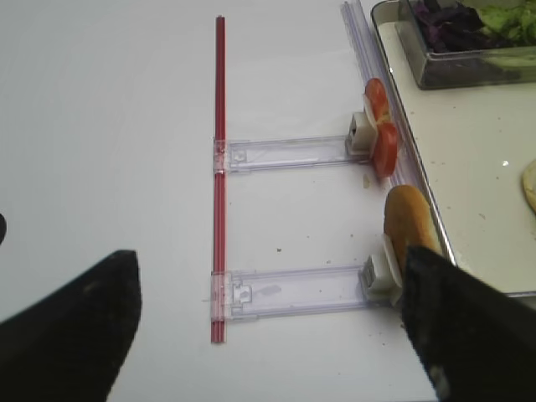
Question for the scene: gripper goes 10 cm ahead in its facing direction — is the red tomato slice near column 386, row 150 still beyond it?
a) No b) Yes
b

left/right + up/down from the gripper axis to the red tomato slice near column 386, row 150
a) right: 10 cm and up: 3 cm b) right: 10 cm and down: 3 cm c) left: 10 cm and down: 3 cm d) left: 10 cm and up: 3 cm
b

